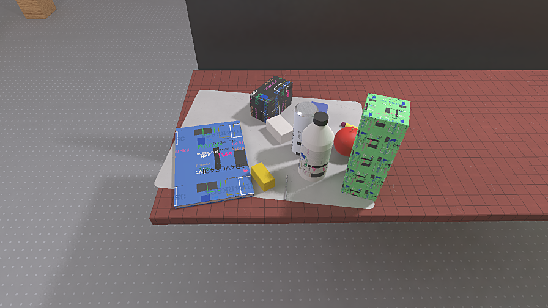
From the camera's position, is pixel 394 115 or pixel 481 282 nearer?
pixel 394 115

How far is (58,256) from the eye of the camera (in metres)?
1.286

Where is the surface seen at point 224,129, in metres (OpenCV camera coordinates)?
(-0.130, -0.064, 0.808)

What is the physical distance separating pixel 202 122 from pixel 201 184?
224mm

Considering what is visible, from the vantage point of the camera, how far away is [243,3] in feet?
3.210

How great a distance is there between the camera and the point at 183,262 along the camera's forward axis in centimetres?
127.7

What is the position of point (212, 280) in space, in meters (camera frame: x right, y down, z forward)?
(-0.247, 0.507, 1.229)

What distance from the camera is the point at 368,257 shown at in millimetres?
1303

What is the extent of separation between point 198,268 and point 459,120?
1.084 m

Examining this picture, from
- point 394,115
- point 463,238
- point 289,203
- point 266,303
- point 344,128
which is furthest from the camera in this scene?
point 463,238

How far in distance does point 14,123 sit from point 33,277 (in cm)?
110.6

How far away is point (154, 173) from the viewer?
1600 mm

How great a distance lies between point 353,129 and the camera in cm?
72.9

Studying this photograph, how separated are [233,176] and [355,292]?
32.18 inches

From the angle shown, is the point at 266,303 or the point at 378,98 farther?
the point at 266,303

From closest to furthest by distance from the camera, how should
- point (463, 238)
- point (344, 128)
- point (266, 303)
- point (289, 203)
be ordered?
point (289, 203) < point (344, 128) < point (266, 303) < point (463, 238)

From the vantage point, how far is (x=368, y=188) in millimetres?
649

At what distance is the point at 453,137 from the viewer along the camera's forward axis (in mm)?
816

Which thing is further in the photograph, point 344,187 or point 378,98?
point 344,187

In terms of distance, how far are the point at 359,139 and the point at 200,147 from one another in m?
0.394

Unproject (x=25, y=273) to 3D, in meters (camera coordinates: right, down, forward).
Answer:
(-1.005, 0.483, 1.237)

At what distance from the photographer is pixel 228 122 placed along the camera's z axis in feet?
2.718

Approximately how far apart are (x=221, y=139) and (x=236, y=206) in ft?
0.667
